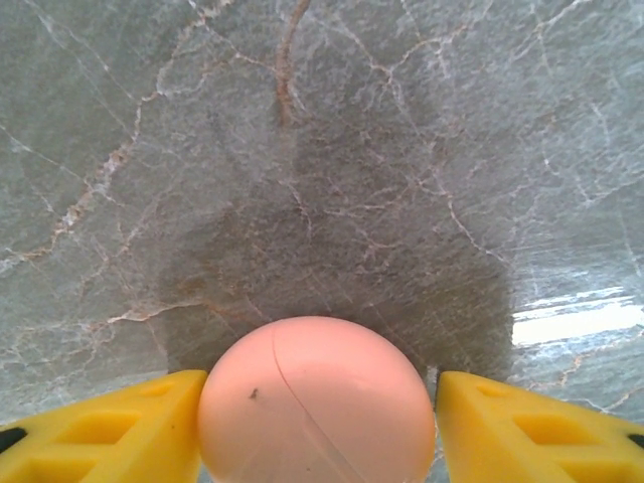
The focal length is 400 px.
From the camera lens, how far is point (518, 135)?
7.4 centimetres

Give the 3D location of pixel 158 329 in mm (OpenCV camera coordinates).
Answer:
(-37, 21, 93)

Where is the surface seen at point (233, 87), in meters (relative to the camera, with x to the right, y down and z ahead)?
(-0.016, -0.029, 0.075)

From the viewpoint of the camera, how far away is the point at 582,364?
0.089 meters

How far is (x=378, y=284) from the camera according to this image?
0.281 feet

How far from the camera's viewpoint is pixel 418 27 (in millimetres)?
70

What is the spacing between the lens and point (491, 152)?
0.248 ft

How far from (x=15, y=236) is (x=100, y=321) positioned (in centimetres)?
2.6

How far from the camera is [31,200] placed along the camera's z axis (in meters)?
0.085

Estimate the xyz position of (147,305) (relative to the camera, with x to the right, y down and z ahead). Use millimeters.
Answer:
(-39, 15, 91)

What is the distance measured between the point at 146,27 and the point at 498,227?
3.07 inches

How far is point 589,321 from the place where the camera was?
3.36 inches

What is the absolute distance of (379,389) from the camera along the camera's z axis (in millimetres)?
77

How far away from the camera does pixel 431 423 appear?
0.081m

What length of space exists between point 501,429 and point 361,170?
0.052m

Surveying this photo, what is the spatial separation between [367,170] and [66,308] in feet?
0.251

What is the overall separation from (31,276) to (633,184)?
12.9 centimetres

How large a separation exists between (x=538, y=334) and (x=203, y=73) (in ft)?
0.291
